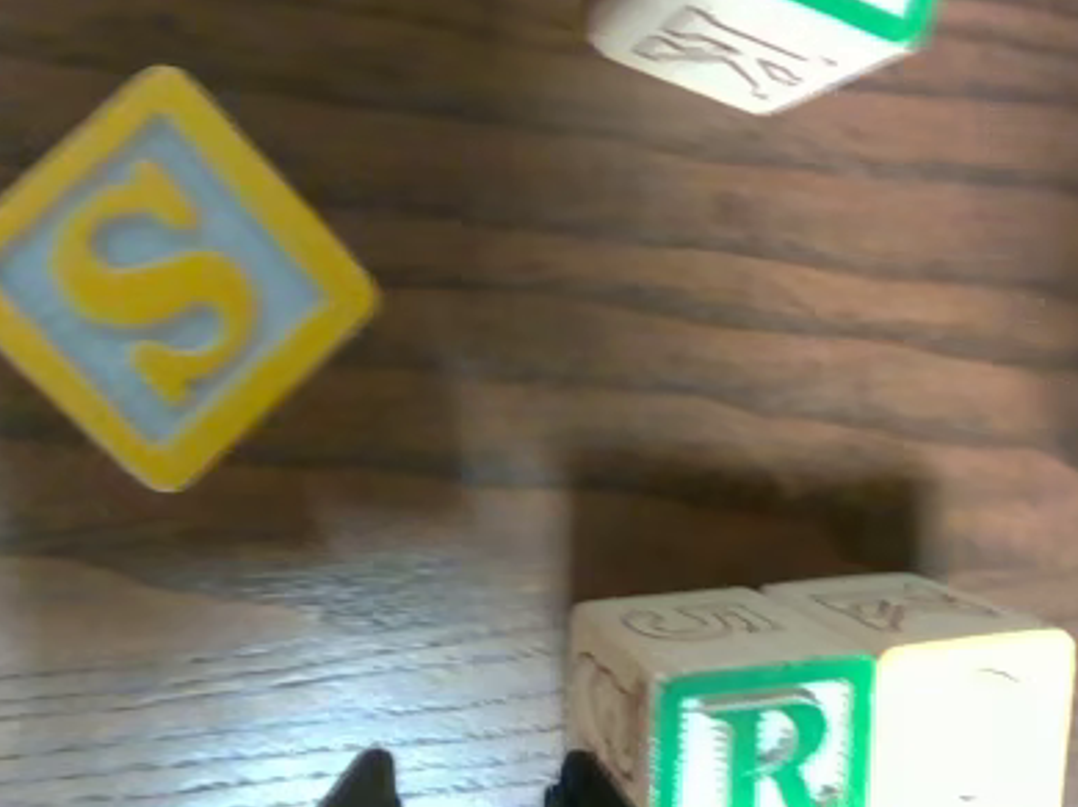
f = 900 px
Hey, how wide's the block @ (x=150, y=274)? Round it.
About 3 cm.
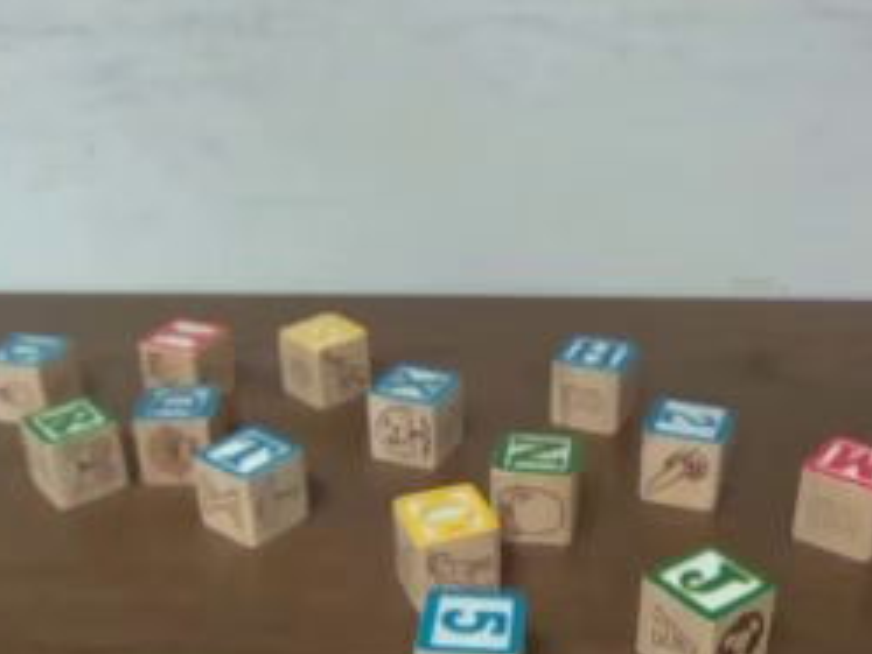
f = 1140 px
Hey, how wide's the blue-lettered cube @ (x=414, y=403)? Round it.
About 4 cm.
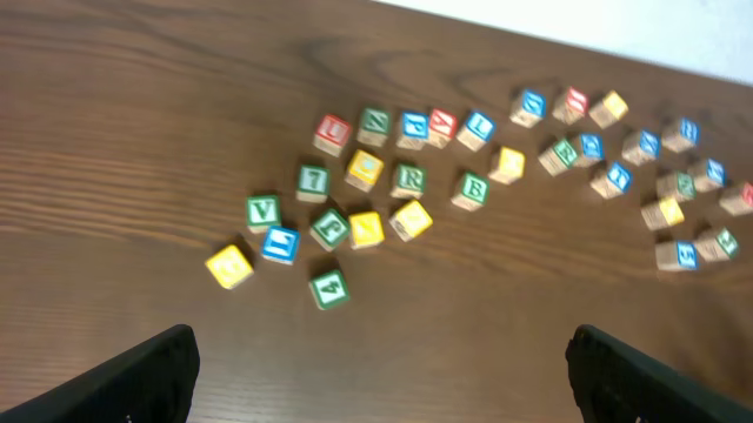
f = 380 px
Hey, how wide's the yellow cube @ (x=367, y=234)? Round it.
About 3 cm.
